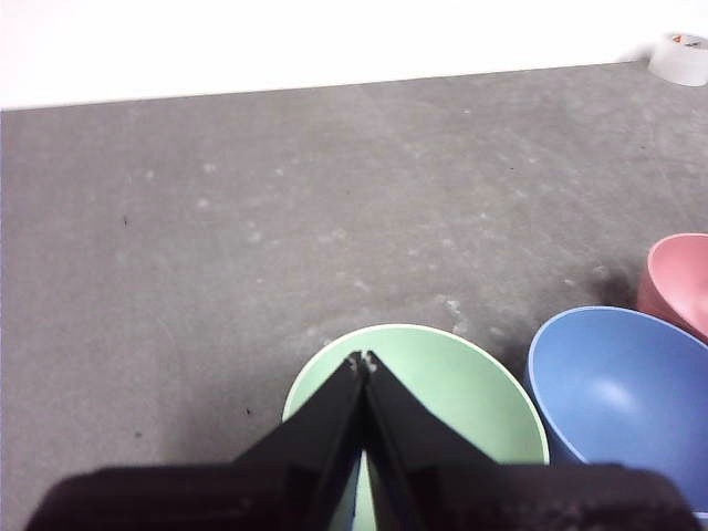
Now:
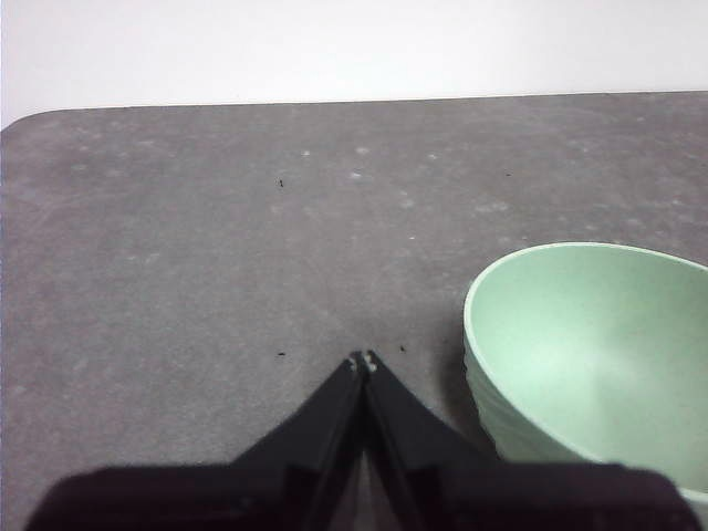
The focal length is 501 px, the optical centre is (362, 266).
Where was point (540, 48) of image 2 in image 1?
[379, 37]
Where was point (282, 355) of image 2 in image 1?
[139, 436]
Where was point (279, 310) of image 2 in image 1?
[133, 385]
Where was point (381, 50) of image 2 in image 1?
[221, 43]
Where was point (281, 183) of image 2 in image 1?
[125, 219]
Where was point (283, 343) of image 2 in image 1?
[140, 422]
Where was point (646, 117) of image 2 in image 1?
[472, 110]
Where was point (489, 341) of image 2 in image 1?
hidden
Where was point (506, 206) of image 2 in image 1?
[344, 233]
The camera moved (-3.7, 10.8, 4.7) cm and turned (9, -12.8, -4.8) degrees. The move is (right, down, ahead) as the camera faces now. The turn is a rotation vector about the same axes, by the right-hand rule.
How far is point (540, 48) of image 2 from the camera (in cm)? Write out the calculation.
Same point in image 1: (379, 37)
Lens distortion: small
With the camera's turn undone = (379, 37) rotated by (-9, 12.8, 4.8) degrees = (505, 127)
Parallax in y = 127 − 48 = 79 px
Pixels from centre = 127 − 266 = -139 px
Depth = (focal length × move down − pixels from centre × move ahead) ÷ parallax = (501 × 10.8 − (-139) × 4.7) ÷ 79 = (5410.8 − (-653.3)) ÷ 79 = 6064.1 ÷ 79 = 76.8 cm
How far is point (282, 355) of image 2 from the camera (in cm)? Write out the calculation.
Same point in image 1: (139, 436)
Lens distortion: small
With the camera's turn undone = (139, 436) rotated by (-9, 12.8, 4.8) degrees = (237, 498)
Parallax in y = 498 − 355 = 143 px
Pixels from centre = 498 − 266 = 232 px
Depth = (focal length × move down − pixels from centre × move ahead) ÷ parallax = (501 × 10.8 − 232 × 4.7) ÷ 143 = (5410.8 − 1090.4) ÷ 143 = 4320.4 ÷ 143 = 30.2 cm
